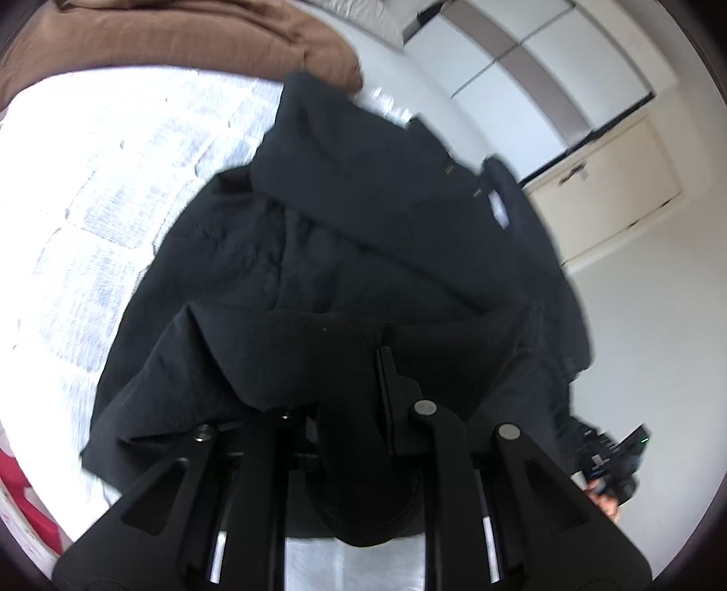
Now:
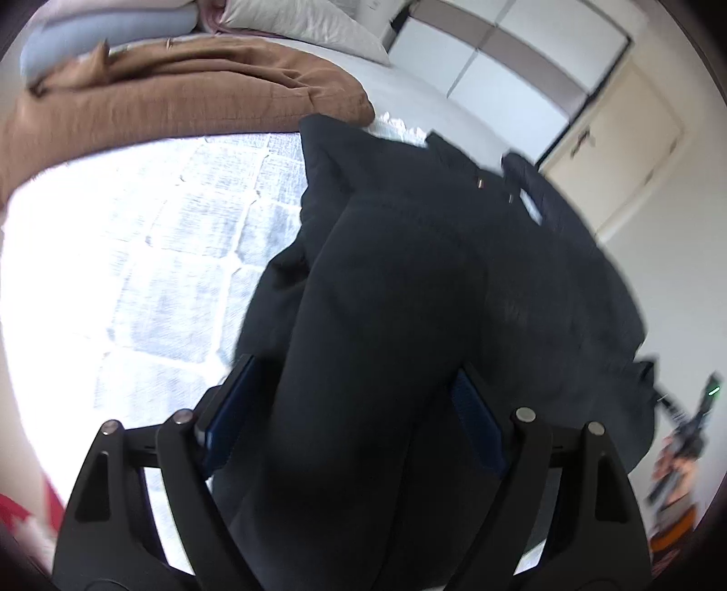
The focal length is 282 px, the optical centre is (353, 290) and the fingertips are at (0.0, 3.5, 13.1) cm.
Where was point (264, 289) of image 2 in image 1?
[204, 193]
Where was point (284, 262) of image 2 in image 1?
[229, 177]
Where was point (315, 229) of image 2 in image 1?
[264, 158]
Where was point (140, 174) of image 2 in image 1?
[132, 91]
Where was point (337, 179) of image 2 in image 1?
[300, 125]
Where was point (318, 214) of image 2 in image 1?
[272, 148]
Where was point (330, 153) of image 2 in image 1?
[303, 104]
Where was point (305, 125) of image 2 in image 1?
[290, 78]
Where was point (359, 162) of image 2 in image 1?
[327, 118]
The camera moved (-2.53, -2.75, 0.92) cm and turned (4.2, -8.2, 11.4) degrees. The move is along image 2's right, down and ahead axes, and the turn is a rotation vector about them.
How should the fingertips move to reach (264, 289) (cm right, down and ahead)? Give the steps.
Same point in image 1: (204, 193)
Lens distortion: too large to triangulate
Depth ~ 14.2 cm
Right of the camera ~ -4.7 cm
Down from the camera ~ 0.0 cm
From the fingertips = (right, down, depth) - fingertips = (-4.7, 0.0, 14.2) - (0.0, 3.5, 13.1) = (-4.7, -3.5, 1.1) cm
Between the fingers? no
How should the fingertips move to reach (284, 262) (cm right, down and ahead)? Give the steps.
Same point in image 1: (229, 177)
Lens distortion: too large to triangulate
Depth ~ 15.6 cm
Right of the camera = (x - centre x) * depth / focal length = (284 - 353) * 15.6 / 282 = -3.8 cm
Down from the camera = (y - centre y) * depth / focal length = (262 - 290) * 15.6 / 282 = -1.5 cm
From the fingertips = (right, down, depth) - fingertips = (-3.8, -1.5, 15.6) - (0.0, 3.5, 13.1) = (-3.8, -5.0, 2.5) cm
Between the fingers? no
